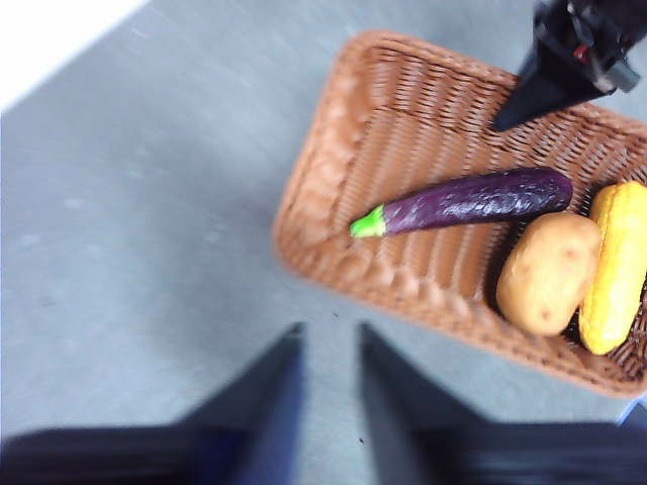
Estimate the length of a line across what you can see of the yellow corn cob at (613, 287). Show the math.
Real span ≈ 13.8 cm
Edge pixels: (606, 353), (625, 182)
Apparent span = √((625 - 606)² + (353 - 182)²) = 172 px
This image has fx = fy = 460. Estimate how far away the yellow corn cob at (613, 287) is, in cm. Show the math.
Depth = focal length × real span / apparent span = 460 × 13.8 / 172 = 36.9 cm
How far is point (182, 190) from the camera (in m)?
0.556
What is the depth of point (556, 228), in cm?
36.1
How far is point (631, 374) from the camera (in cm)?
35.6
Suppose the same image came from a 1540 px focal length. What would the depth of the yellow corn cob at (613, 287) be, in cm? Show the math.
Depth = focal length × real span / apparent span = 1540 × 13.8 / 172 = 123.6 cm
